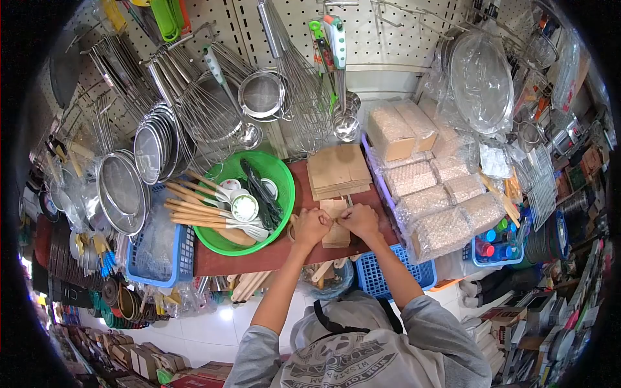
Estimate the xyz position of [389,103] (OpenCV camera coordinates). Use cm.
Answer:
(21.2, -27.5, 52.4)

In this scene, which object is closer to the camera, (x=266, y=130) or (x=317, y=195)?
(x=266, y=130)

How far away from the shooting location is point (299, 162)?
776 mm

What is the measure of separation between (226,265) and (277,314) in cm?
34.7

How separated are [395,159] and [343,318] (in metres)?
0.44

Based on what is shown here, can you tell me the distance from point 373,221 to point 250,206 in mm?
377

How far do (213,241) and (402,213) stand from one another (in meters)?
0.53

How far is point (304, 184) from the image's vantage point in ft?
2.41

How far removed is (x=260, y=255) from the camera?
0.62m

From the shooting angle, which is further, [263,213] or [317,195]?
[317,195]

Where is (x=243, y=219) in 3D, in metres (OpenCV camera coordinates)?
(-0.236, 0.077, 0.595)

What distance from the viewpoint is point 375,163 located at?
56.7 cm

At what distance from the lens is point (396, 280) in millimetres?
407

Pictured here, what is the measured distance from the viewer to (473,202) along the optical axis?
1.346 feet

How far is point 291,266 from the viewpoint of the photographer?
1.365ft

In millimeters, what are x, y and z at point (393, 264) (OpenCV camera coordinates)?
(174, 161, 421)

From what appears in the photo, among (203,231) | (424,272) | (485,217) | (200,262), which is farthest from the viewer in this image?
(424,272)

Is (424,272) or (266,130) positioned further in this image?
(424,272)

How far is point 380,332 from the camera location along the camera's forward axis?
30.6 centimetres

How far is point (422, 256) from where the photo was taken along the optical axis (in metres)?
0.38

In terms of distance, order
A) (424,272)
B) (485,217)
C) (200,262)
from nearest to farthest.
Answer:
(485,217) < (200,262) < (424,272)

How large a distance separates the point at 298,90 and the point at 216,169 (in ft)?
1.32

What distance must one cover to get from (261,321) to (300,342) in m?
0.17
